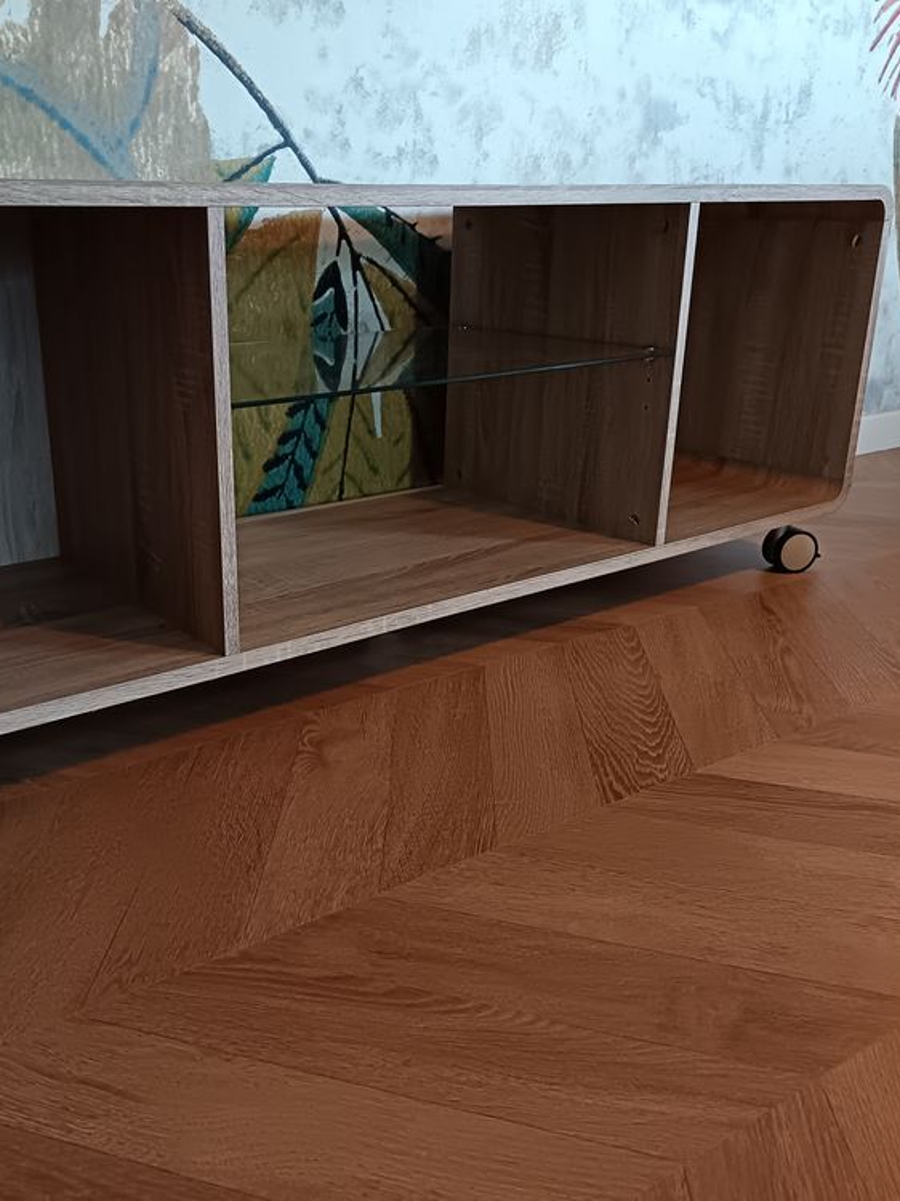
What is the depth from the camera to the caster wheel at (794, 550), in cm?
157.7
